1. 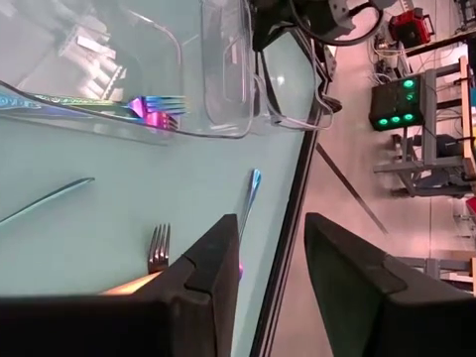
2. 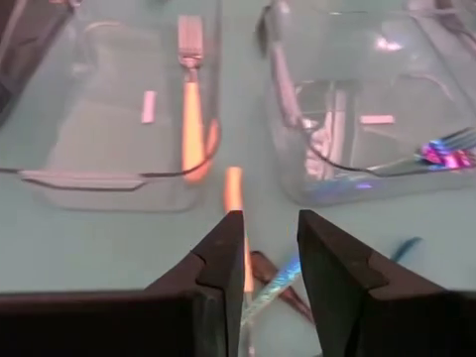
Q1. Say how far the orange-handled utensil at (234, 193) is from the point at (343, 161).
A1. 12.4 cm

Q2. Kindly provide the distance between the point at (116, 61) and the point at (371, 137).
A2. 29.6 cm

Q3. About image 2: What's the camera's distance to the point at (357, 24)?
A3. 42.8 cm

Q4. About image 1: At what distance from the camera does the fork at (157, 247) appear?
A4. 36.3 cm

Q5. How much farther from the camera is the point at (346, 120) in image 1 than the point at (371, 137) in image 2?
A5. 256.9 cm

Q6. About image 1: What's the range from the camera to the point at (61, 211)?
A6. 29.2 cm

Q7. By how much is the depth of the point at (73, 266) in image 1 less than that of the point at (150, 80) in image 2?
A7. 6.0 cm

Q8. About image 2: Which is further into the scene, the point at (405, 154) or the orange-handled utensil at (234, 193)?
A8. The point at (405, 154)

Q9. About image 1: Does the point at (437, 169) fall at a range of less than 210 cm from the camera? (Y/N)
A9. N

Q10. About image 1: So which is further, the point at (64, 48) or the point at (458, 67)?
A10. The point at (458, 67)

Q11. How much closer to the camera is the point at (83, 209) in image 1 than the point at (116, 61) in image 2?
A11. 5.4 cm

